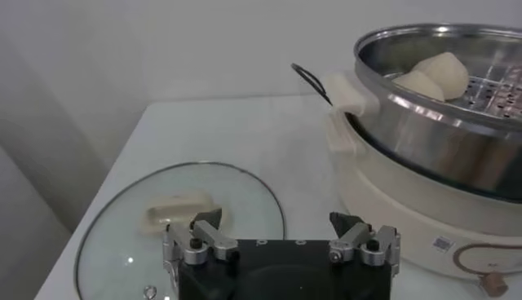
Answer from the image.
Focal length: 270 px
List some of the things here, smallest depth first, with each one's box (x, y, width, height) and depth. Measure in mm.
metal steamer pot: [323, 24, 199, 179]; 214 mm
white electric cooker: [307, 24, 215, 273]; 242 mm
white steamed bun: [393, 70, 52, 31]; 306 mm
glass pot lid: [75, 162, 210, 138]; 340 mm
white steamed bun: [413, 52, 56, 47]; 346 mm
black cable: [291, 64, 41, 41]; 650 mm

